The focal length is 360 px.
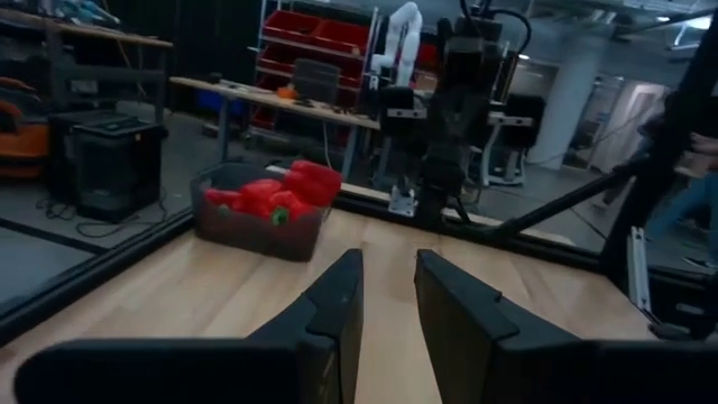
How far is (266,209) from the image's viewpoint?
506 millimetres

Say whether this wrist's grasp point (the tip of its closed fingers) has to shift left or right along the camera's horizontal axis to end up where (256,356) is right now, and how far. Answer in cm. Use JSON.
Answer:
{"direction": "left", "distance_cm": 2.0}

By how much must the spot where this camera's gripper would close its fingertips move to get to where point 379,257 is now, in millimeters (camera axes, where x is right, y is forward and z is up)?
(19, 473, -64)

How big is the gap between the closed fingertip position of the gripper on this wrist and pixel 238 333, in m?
0.309

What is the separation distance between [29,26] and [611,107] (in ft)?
18.932

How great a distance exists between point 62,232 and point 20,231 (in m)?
0.169

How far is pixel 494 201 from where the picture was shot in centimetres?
320.9

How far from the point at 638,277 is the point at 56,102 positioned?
3.260 meters

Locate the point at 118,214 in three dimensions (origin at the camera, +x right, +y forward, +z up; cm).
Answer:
(-141.3, 209.5, -5.5)

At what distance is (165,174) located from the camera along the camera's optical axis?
2.741 m

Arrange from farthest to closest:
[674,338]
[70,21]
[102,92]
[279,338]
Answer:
[102,92]
[70,21]
[674,338]
[279,338]

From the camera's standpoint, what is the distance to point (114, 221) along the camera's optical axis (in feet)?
6.830

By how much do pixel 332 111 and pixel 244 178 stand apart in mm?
2358

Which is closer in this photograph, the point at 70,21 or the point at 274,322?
the point at 274,322

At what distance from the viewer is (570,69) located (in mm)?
4406

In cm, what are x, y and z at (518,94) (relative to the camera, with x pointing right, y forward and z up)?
(17.9, 41.0, 12.6)

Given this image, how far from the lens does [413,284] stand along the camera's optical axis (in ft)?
1.719

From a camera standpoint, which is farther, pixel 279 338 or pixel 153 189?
pixel 153 189

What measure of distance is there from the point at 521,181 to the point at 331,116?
5.249ft

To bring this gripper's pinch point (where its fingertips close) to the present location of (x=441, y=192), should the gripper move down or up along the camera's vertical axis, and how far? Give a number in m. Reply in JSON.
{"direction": "up", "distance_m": 0.044}

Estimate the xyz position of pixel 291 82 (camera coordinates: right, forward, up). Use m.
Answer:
(-0.607, 3.136, 1.063)

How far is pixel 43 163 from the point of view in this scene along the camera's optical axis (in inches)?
85.64

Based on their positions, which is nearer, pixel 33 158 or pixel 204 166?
pixel 33 158

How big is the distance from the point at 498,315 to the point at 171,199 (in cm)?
264.5

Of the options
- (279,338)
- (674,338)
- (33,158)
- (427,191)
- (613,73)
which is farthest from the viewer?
(613,73)

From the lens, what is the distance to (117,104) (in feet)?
12.011

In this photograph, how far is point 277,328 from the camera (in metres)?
0.062
